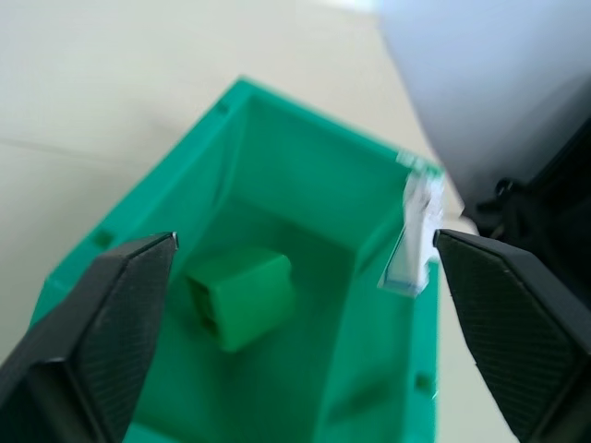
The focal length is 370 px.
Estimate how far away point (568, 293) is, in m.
0.06
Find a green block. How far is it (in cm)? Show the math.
Pixel: (243, 293)
Edges: (198, 312), (290, 282)
Size in the image = sqrt((290 - 198)^2 + (312 - 282)^2) = 97 px
True size: about 5.0 cm
Depth = focal length * true size / size in the image = 370 * 5.0 / 97 = 19.1 cm
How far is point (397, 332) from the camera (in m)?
0.16
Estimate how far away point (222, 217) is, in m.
0.24
